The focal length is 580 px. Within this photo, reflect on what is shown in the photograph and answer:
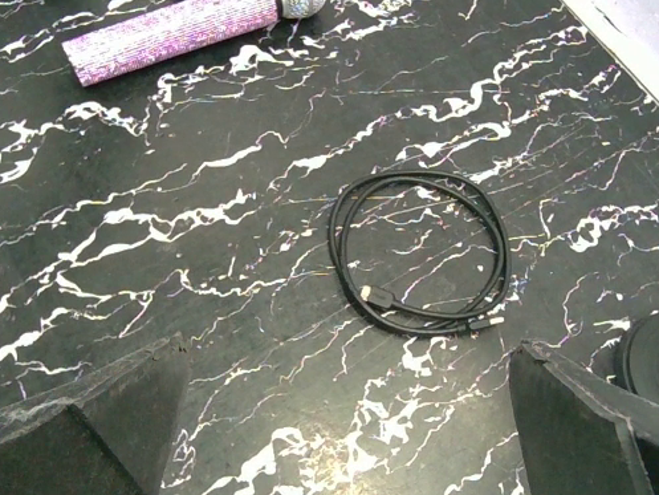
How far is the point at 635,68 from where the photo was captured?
598 millimetres

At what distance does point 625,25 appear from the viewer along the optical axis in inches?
23.88

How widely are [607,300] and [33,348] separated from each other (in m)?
0.450

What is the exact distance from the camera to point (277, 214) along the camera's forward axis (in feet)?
1.573

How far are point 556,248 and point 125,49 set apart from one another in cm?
40.3

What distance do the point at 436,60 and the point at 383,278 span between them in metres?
0.245

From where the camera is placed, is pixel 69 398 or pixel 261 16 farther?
pixel 261 16

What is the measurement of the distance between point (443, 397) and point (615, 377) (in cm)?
14.7

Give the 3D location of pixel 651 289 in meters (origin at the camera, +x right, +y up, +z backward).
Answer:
(0.284, -0.037, -0.482)

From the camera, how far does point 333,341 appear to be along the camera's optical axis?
435 millimetres

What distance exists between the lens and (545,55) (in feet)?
1.950

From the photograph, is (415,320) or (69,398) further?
(415,320)

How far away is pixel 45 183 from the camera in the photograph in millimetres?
471

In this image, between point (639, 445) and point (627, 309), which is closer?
point (639, 445)

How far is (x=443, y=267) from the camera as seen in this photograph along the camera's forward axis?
0.473 meters

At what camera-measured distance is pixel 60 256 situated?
446 millimetres

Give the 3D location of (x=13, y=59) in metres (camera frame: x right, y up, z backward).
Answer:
(-0.268, 0.160, -0.520)
